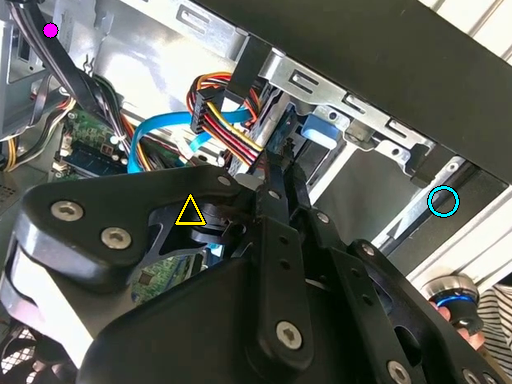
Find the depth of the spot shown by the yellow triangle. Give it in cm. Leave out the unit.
10.8
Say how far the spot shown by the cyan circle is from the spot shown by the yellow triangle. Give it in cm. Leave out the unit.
11.6
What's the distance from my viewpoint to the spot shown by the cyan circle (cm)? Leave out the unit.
15.0
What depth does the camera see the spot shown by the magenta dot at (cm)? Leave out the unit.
16.3
